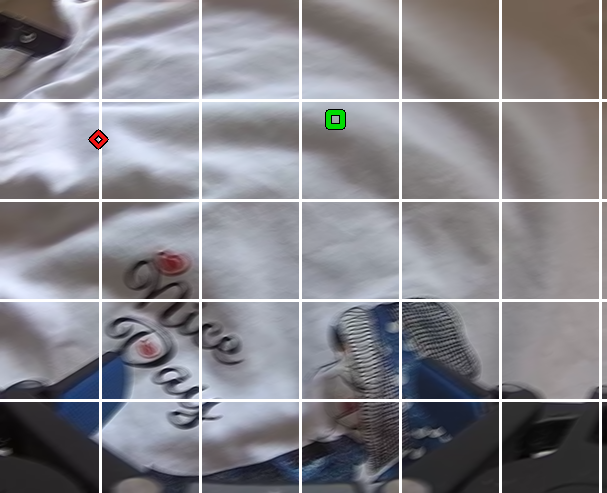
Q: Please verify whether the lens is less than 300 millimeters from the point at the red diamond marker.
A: Yes
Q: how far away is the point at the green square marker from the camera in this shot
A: 218 millimeters
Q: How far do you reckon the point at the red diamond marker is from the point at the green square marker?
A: 131 millimeters
